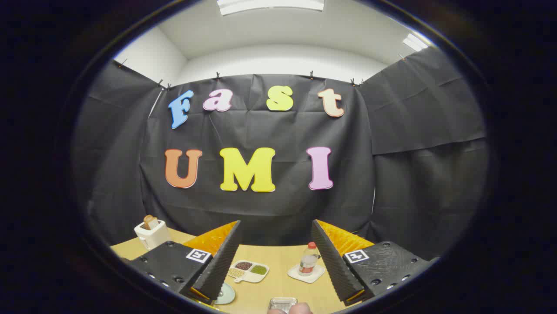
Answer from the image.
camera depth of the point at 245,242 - 0.732 meters
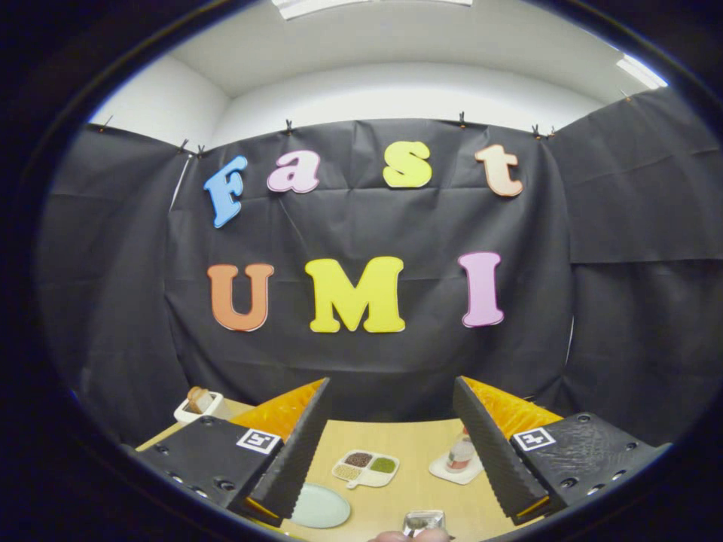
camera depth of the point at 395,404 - 0.786 meters
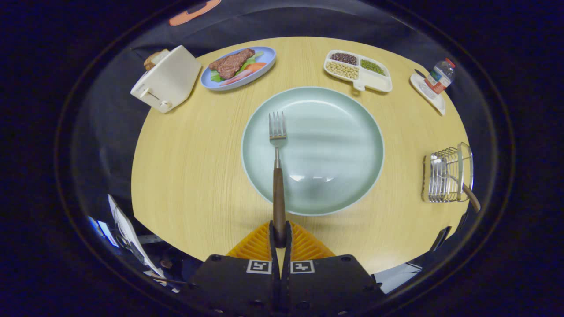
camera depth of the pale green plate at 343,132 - 0.203 meters
